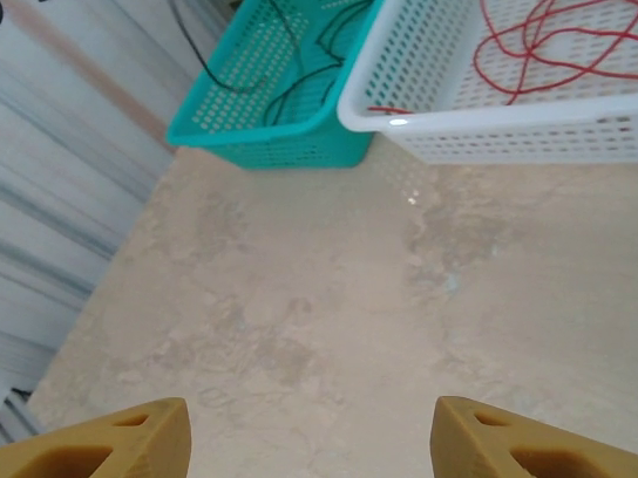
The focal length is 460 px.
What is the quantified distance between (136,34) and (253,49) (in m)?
0.255

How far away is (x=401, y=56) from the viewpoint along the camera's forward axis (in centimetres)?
44.3

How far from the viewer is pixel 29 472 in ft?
0.212

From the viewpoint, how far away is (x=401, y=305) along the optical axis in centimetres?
39.4

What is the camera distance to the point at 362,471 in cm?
33.9

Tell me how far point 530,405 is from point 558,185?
0.574 feet

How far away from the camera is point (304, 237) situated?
1.639 ft

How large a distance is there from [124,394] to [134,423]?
20.25 inches

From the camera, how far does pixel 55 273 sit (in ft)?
2.330

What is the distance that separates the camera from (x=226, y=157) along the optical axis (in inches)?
23.00

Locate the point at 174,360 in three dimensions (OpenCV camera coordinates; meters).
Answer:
(-0.164, 0.137, 0.513)

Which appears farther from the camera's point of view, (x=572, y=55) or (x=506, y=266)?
(x=572, y=55)

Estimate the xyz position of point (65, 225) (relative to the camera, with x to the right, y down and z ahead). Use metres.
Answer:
(-0.399, -0.021, 0.714)

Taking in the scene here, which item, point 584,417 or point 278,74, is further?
point 278,74

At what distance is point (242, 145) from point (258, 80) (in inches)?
7.12

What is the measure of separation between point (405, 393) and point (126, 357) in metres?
0.374

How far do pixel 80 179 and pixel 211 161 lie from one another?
0.222 m

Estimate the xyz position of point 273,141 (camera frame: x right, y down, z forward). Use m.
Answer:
(-0.045, -0.096, 0.456)

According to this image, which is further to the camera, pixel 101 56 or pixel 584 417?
pixel 101 56

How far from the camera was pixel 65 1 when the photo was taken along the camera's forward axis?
0.681 m

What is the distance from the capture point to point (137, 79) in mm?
777

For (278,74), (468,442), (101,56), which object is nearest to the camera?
(468,442)

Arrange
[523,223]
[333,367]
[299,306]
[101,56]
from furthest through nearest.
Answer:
[101,56], [299,306], [333,367], [523,223]
